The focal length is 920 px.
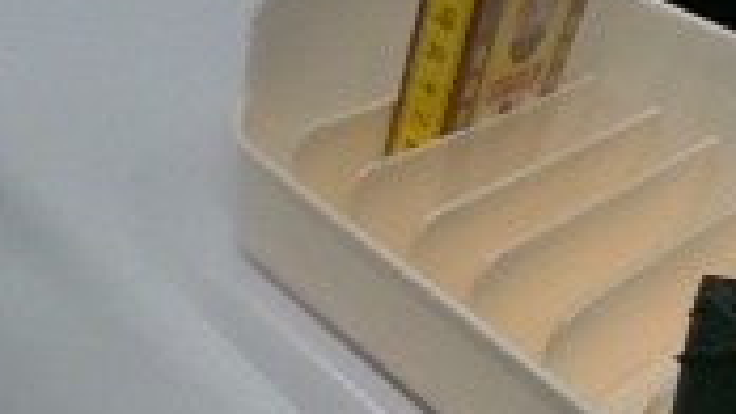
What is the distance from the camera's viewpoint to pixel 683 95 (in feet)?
1.11

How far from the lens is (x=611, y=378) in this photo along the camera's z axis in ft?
0.96

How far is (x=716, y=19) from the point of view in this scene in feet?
7.23

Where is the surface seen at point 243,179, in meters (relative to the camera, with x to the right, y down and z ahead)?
(-0.043, -0.009, 0.309)

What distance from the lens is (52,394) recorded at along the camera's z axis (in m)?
0.26

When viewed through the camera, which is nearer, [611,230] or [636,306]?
[636,306]

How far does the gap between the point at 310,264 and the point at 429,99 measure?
0.209 feet

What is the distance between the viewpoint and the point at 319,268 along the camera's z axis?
0.29 m

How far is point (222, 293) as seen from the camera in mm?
315

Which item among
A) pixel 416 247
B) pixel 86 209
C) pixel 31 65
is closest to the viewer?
pixel 416 247

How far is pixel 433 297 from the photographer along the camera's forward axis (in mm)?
256

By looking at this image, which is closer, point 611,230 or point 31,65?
point 611,230

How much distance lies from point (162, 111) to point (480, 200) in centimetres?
17.9

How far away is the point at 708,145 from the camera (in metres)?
0.33

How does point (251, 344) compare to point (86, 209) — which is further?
point (86, 209)

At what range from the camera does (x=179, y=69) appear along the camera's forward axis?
0.44m

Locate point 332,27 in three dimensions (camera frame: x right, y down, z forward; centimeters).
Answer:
(-1.4, -6.3, 33.0)

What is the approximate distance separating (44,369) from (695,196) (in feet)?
0.72

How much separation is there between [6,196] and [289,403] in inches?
5.59

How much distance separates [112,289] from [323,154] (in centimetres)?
8.5

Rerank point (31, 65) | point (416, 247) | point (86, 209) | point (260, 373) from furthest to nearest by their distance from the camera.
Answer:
point (31, 65), point (86, 209), point (260, 373), point (416, 247)

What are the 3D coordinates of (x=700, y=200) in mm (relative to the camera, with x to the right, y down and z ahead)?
(110, -1, 332)

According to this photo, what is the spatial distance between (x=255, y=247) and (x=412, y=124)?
0.07 metres
